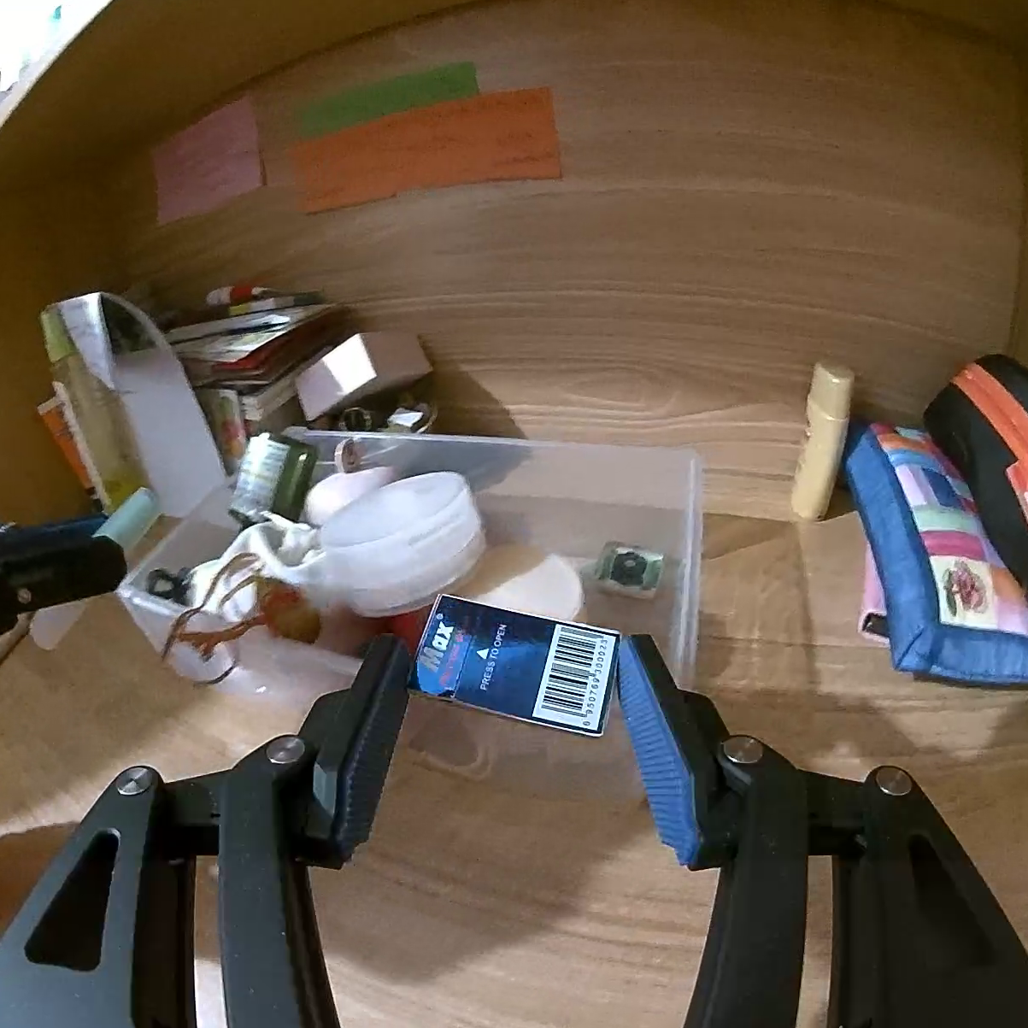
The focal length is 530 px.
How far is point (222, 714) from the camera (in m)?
0.238
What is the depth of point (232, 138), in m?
0.309
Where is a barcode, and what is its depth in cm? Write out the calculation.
Position in the image: (572, 690)
Edge pixels: (544, 670), (607, 684)
Size in pixels = sqrt((607 - 544)^2 + (684 - 670)^2) = 65 px
Physical size: about 1.5 cm
Depth = focal length * physical size / size in pixels = 530 * 1.5 / 65 = 12.2 cm
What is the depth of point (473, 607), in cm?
13.1
